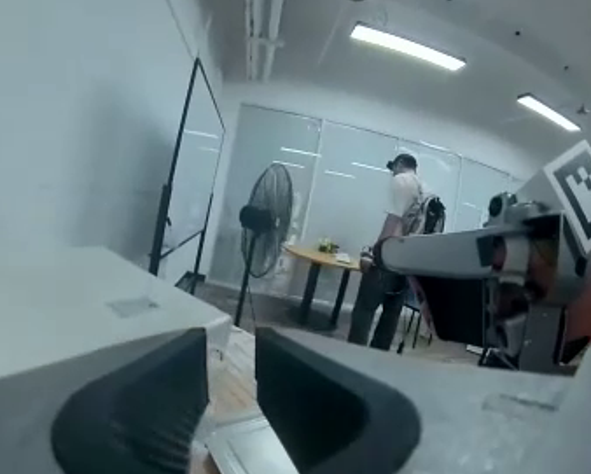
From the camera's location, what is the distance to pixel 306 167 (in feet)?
10.664

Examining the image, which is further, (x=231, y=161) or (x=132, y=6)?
(x=231, y=161)

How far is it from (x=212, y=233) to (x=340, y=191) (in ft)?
5.547

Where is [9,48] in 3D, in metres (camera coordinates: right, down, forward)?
(-0.641, -0.434, 0.281)

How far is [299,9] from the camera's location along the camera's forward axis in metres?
2.422

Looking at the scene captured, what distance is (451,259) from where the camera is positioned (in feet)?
0.526

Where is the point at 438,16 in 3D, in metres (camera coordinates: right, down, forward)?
(1.771, -2.352, 2.336)

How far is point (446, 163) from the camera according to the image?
3.568m

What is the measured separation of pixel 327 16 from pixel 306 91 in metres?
0.951

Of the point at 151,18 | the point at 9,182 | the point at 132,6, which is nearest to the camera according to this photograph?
the point at 9,182

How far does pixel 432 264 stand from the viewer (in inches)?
6.54

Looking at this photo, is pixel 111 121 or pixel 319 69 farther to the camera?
pixel 319 69

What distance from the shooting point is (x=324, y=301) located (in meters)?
3.459

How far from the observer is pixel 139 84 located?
3.179 ft

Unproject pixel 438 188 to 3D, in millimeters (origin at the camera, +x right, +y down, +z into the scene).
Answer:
(1996, -625, 3590)

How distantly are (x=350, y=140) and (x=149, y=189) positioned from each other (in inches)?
103.97

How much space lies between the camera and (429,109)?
11.169ft

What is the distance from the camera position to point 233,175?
3.121m

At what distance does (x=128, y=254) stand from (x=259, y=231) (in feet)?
2.814

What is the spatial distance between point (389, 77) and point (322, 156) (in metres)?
1.482

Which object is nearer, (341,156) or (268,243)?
(268,243)

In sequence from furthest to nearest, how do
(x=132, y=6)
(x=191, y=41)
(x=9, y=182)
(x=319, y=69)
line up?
(x=319, y=69) → (x=191, y=41) → (x=132, y=6) → (x=9, y=182)

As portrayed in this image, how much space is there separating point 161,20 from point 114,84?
22.12 inches
